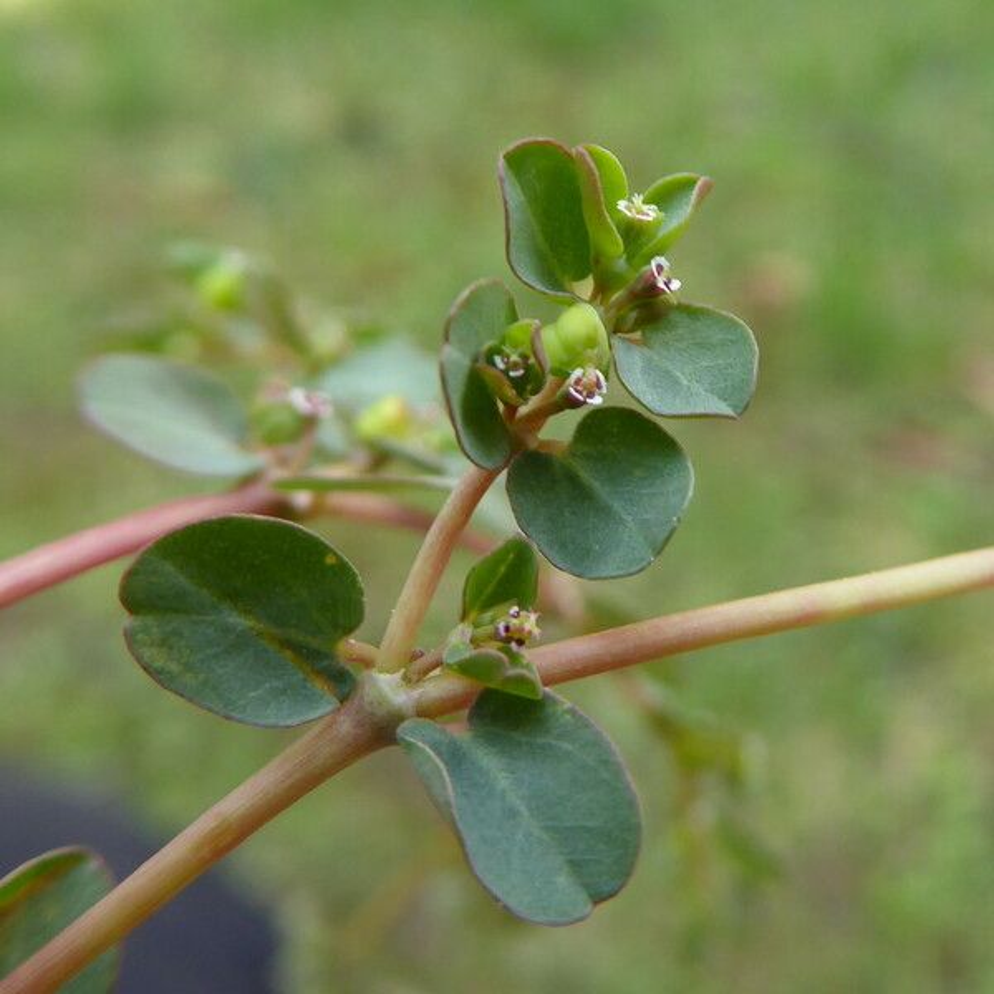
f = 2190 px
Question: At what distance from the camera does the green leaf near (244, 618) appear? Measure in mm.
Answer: 60 mm

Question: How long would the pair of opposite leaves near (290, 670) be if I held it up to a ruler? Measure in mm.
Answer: 15 mm

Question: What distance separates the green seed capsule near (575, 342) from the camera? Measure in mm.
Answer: 58 mm

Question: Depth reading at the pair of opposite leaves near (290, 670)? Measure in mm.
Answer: 60 mm

